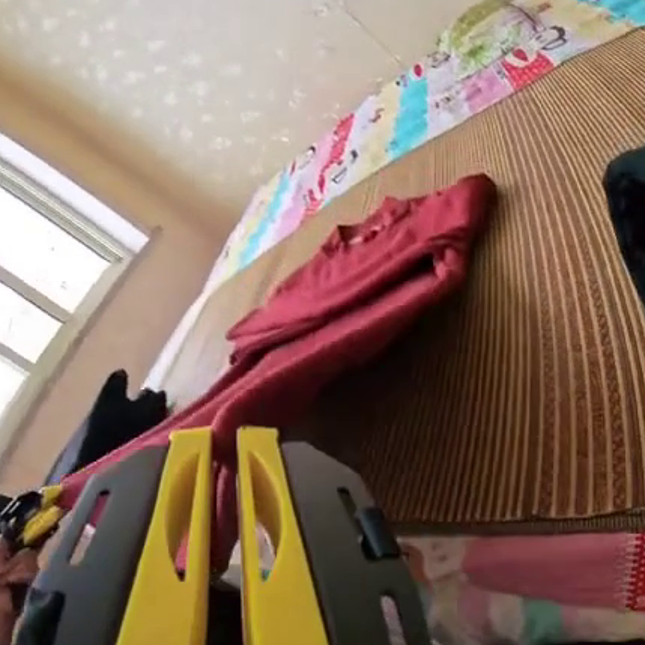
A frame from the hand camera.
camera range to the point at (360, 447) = 0.4 meters
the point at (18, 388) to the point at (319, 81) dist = 1.8 meters
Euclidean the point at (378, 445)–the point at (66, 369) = 1.7 meters
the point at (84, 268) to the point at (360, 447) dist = 2.2 meters
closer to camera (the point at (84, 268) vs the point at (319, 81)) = the point at (319, 81)
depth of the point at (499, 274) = 0.5 meters
